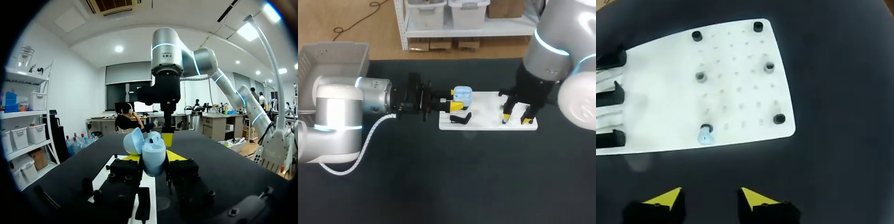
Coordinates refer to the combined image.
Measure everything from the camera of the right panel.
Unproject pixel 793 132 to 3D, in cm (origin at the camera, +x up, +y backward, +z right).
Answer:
(-2.3, -18.8, 5.7)

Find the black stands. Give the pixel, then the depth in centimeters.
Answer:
[607,94], 16.8 centimeters

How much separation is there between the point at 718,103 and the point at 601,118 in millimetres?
184

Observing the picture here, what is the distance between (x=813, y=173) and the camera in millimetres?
185

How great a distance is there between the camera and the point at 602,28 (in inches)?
8.47

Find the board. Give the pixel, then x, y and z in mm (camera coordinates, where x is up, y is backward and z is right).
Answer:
(736,116), at (-5, -188, -10)

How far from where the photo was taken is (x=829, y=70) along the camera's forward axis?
0.205 meters

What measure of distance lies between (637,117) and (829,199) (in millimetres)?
279

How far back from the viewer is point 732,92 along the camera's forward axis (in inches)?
7.56

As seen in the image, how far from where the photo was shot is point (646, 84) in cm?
19.1

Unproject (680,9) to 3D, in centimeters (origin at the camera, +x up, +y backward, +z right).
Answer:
(16.7, -21.6, -9.3)

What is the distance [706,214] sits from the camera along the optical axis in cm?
17.4

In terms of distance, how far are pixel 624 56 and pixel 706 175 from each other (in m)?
0.203

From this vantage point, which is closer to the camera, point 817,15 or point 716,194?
point 716,194

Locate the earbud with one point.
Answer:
[704,134]

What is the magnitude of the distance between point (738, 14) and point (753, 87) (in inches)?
4.59

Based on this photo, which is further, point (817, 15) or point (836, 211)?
point (817, 15)

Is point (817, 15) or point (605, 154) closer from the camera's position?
point (605, 154)

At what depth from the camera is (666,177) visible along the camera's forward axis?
18.0cm

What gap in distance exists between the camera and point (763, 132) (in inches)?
7.34
